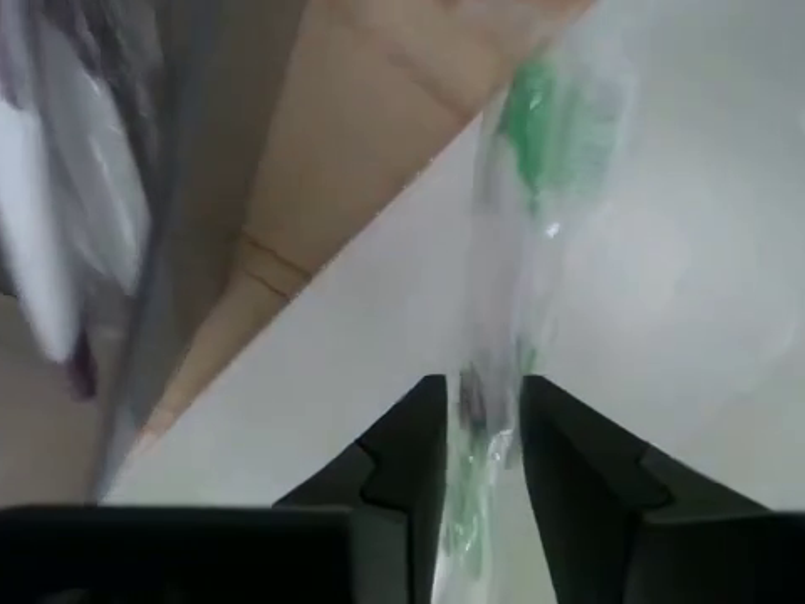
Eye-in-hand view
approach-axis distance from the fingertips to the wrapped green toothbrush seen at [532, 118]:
0.061 meters
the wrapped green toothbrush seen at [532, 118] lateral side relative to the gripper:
Right
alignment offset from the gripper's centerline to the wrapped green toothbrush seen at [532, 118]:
0.016 meters right, 0.051 meters up
